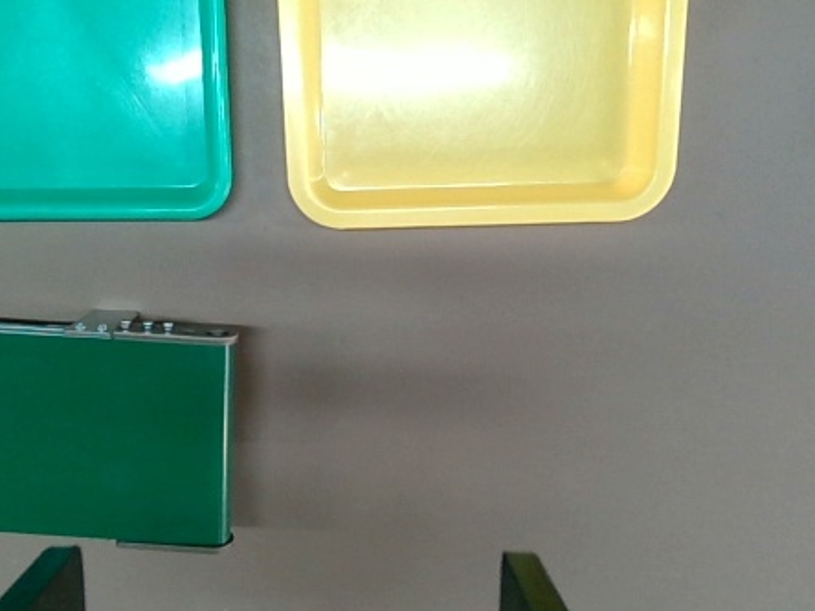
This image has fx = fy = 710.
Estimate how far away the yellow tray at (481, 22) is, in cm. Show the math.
Real size: about 26.3 cm
Edge pixels: (283, 47), (683, 47)
Size in pixels = 683 - 283 = 400 px
Distance = focal length * real size / size in pixels = 710 * 26.3 / 400 = 46.7 cm
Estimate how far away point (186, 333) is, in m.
0.48
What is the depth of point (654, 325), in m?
0.53
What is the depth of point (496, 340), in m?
0.54
